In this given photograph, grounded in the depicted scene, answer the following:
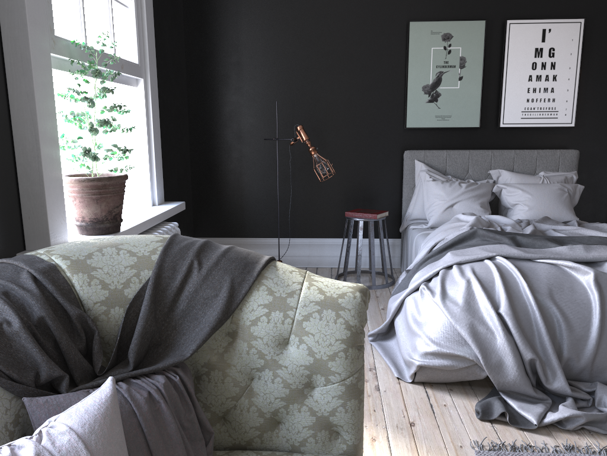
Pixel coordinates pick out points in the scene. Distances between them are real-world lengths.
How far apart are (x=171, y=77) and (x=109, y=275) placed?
3.86 meters

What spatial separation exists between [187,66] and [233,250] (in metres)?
4.24

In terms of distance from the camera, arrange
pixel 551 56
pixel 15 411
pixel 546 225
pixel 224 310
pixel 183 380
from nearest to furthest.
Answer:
pixel 15 411 → pixel 183 380 → pixel 224 310 → pixel 546 225 → pixel 551 56

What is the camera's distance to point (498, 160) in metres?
5.45

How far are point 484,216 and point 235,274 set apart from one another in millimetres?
3381

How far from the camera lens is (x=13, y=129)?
8.39ft

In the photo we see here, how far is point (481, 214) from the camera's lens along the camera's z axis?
493cm

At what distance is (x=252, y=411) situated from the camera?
5.90ft

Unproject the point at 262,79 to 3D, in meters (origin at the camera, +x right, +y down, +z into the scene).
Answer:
(-0.44, -1.69, 5.57)

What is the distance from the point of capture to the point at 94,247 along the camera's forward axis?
174cm

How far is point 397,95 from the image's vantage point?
218 inches

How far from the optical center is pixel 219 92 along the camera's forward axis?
5625 mm

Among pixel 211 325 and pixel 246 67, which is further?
pixel 246 67

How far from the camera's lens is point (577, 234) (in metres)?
4.08

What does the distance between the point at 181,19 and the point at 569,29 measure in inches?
155

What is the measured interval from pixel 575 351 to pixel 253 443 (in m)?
2.07

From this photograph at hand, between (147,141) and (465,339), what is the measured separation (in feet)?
9.11

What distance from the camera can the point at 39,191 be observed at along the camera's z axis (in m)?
2.61

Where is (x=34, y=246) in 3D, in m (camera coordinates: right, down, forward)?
(-1.37, 0.04, 2.67)

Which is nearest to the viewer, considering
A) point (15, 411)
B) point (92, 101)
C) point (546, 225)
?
point (15, 411)

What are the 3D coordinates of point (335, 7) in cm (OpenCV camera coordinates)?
(33, -237, 539)

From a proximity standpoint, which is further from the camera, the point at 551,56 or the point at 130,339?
the point at 551,56

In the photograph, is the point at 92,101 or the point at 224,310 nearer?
the point at 224,310
